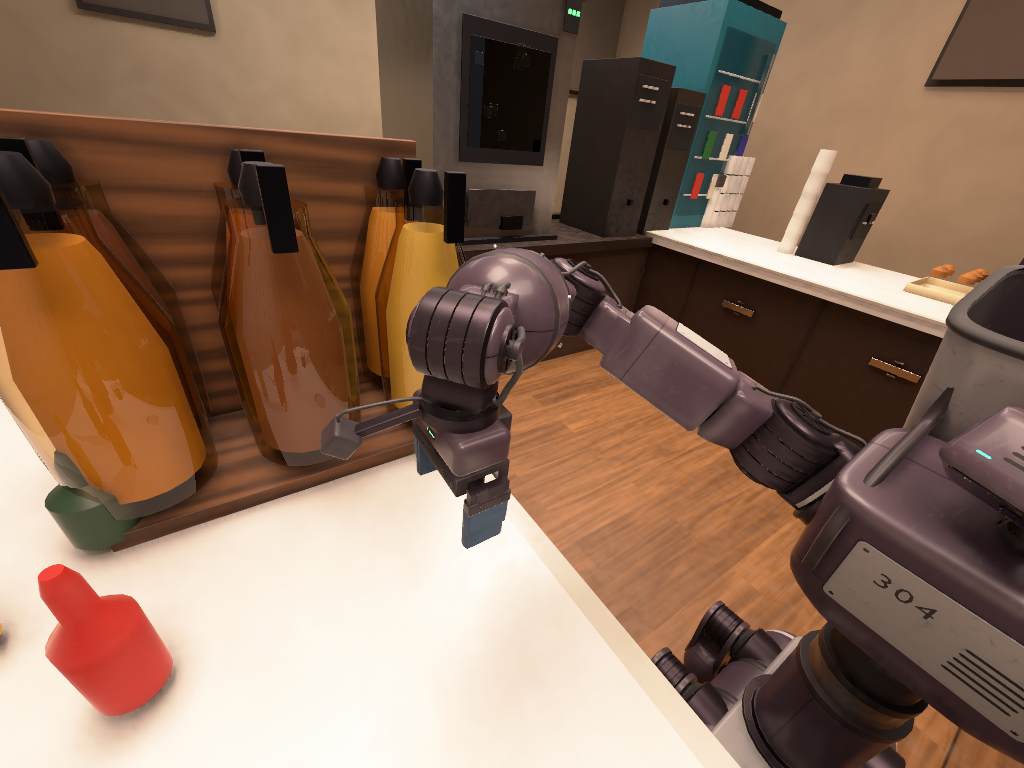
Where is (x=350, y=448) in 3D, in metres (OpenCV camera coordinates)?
(-0.127, 0.051, 0.332)

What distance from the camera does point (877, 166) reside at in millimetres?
3370

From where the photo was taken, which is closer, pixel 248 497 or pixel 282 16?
pixel 248 497

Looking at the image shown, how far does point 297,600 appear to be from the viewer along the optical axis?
0.592m

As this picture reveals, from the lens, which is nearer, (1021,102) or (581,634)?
(581,634)

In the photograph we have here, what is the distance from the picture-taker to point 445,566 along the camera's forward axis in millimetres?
658

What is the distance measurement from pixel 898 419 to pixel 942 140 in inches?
92.52

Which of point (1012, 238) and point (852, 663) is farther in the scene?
point (1012, 238)

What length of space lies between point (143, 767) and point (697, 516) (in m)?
2.099

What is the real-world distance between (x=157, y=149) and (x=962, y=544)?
3.711 feet

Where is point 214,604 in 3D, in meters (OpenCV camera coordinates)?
(-0.408, 0.302, 0.576)

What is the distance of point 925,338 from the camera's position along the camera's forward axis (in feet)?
6.920

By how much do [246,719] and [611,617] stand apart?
46.8 centimetres

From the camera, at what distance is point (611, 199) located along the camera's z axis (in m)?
2.861

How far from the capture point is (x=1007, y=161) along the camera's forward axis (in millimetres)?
2829

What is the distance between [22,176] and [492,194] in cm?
217.1

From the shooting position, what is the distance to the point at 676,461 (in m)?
2.407

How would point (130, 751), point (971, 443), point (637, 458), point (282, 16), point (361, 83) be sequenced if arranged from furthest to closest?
point (361, 83)
point (282, 16)
point (637, 458)
point (130, 751)
point (971, 443)

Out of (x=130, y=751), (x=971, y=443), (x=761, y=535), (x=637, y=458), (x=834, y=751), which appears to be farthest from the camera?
(x=637, y=458)

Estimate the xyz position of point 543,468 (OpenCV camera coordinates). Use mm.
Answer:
(169, 453, 2250)

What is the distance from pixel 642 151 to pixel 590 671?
3069mm

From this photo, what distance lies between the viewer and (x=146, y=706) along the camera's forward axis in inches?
18.69

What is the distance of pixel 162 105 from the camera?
3.234 m
